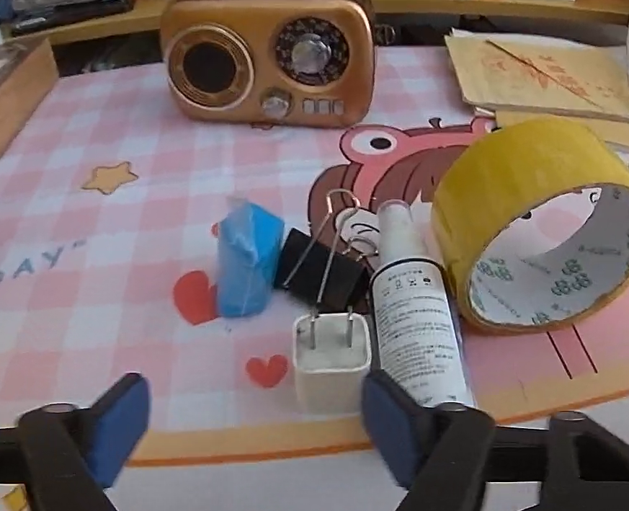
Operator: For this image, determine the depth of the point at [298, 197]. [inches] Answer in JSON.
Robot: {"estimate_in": 11.3}
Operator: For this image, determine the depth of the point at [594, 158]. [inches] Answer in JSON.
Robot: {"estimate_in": 6.9}
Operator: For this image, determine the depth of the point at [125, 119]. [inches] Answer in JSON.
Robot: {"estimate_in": 14.2}
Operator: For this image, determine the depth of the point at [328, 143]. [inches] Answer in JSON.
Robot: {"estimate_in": 12.8}
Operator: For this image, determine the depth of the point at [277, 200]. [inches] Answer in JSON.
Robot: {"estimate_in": 11.3}
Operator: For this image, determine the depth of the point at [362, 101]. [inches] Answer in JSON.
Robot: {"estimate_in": 12.6}
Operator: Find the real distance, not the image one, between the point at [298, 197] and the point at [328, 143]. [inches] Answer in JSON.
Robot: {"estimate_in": 2.2}
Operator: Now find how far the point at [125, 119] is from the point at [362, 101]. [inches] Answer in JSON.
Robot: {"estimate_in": 6.7}
